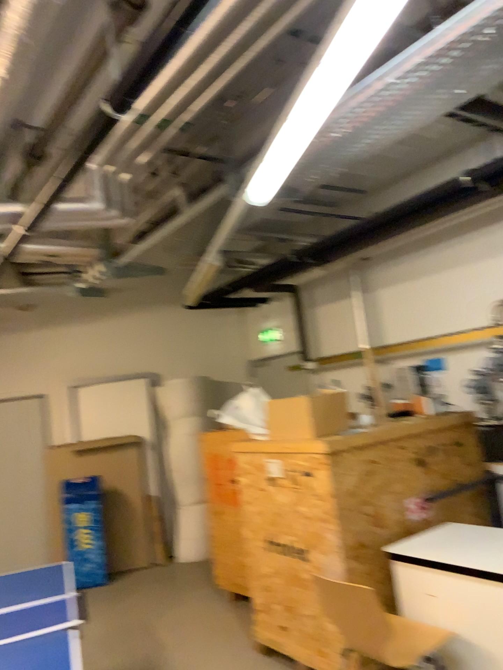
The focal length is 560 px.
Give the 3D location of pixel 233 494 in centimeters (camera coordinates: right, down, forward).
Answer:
(-11, 109, 362)

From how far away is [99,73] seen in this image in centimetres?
294

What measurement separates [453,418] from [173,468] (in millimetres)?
2487

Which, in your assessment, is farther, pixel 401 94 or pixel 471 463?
pixel 471 463

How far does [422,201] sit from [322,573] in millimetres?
2578

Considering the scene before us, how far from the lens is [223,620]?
165 inches

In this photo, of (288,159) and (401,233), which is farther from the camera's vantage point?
(401,233)

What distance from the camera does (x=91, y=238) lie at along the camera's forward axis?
4352 mm

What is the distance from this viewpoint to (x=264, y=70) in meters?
2.74

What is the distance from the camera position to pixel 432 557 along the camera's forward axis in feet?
8.67

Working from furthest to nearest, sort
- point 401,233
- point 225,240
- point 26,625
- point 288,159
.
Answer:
point 401,233, point 225,240, point 288,159, point 26,625

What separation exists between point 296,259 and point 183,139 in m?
1.71

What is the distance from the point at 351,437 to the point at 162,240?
6.27 ft

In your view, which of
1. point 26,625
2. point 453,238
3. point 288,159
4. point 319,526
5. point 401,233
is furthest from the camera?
point 453,238

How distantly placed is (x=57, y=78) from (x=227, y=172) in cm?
213

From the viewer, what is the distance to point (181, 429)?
4.98 metres

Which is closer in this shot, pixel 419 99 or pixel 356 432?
pixel 419 99

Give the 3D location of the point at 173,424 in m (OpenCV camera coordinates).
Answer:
(-0.69, 0.86, 4.98)

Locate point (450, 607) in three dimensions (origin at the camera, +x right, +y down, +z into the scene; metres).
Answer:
(0.95, 1.33, 2.65)

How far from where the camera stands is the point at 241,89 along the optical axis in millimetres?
2998

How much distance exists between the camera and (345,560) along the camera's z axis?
3.19 metres

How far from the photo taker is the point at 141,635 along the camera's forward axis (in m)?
4.10

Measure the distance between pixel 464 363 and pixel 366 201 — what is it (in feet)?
5.55
